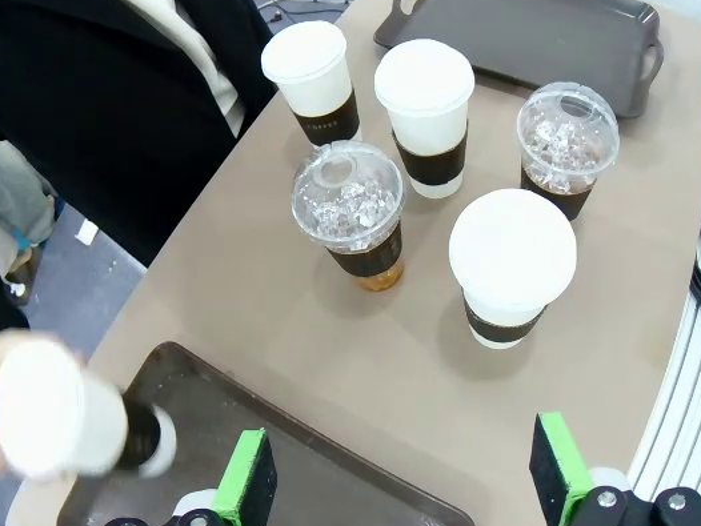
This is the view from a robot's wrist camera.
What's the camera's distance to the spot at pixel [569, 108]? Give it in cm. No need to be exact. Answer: 36 centimeters
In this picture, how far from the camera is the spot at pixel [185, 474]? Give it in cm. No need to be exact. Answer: 46 centimeters
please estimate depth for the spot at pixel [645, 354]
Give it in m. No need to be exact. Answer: 0.41 meters
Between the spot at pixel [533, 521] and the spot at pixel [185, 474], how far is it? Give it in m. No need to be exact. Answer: 0.35 meters
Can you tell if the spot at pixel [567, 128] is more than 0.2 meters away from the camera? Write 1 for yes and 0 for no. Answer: 1
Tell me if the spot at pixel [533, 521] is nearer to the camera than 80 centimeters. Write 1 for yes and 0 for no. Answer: 1
